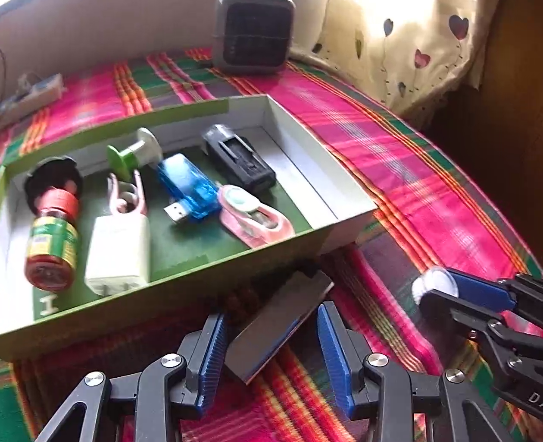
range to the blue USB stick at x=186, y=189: 0.160 m
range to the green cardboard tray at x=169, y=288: 0.104 m
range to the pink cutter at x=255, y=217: 0.150 m
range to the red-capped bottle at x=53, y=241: 0.103 m
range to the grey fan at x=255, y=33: 0.308 m
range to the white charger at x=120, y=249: 0.118 m
